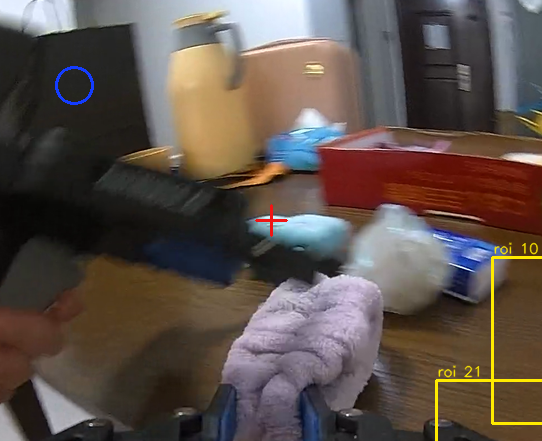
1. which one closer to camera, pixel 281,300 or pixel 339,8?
pixel 281,300
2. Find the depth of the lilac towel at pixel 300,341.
137 millimeters
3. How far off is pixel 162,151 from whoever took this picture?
663 millimeters
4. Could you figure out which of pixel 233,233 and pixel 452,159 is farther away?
pixel 452,159
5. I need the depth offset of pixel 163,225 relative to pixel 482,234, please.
-223 millimeters
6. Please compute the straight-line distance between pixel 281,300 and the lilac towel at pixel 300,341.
34 millimeters
